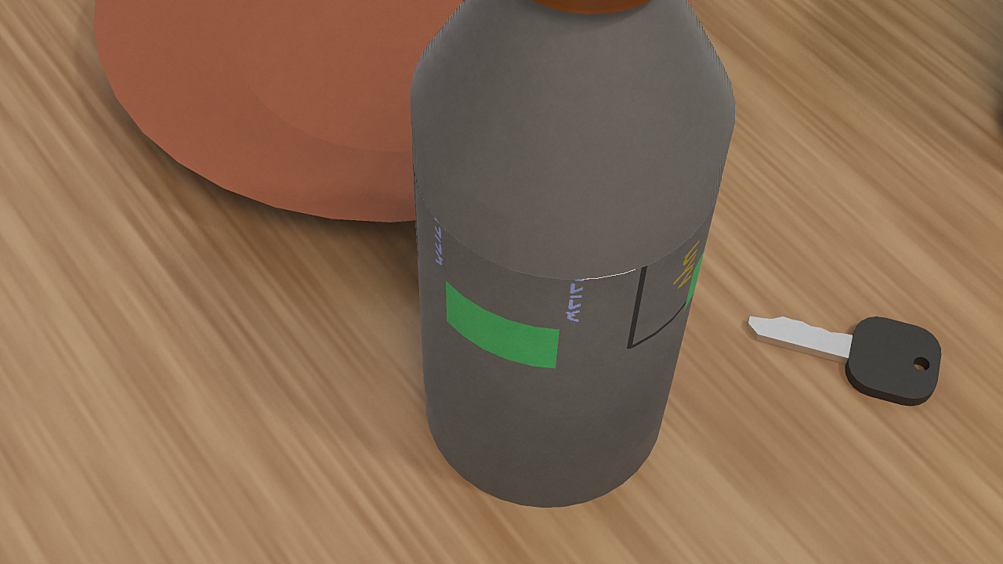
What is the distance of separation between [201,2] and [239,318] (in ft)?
0.353

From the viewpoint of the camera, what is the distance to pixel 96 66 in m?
0.391

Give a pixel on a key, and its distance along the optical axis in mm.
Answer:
[866, 354], 335 mm

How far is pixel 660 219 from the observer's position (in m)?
0.230

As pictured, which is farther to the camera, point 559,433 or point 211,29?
point 211,29

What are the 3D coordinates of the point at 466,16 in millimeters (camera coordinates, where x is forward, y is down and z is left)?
(225, -45, 6)

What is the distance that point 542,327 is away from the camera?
0.822 feet

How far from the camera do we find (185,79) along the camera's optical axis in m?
0.373

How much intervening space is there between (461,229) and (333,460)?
4.03 inches

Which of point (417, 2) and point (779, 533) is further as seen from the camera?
point (417, 2)

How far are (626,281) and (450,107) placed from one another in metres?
0.045

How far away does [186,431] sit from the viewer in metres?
0.323

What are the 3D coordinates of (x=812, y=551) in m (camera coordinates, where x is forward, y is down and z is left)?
(0.309, 0.062, -0.072)

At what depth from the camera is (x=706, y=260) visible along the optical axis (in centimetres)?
35.6

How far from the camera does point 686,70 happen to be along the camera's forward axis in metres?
0.222

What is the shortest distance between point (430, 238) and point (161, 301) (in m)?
0.119

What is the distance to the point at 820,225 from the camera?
0.363 meters

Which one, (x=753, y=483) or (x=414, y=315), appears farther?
(x=414, y=315)
